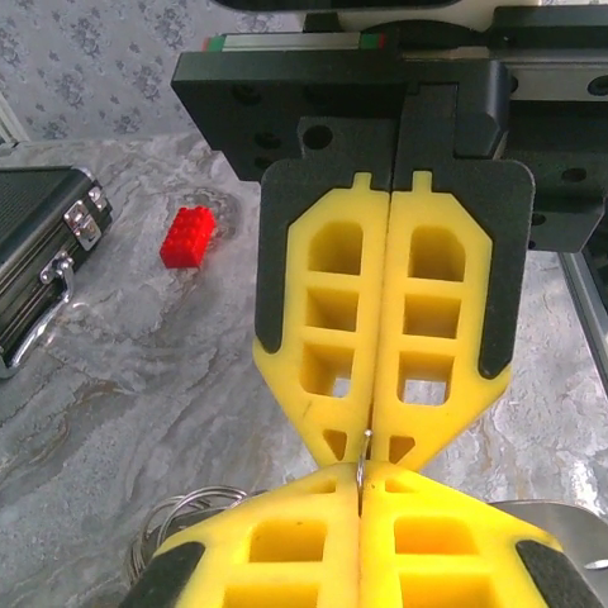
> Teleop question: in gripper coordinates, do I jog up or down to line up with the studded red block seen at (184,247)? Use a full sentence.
To aim directly at the studded red block seen at (184,247), the end effector must shift, in its own frame, down.
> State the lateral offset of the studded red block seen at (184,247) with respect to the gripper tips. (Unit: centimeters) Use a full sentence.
The side-to-side move that centers the gripper on the studded red block seen at (184,247) is 15.0 centimeters left.
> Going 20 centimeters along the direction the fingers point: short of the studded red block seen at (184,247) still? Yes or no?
Yes.
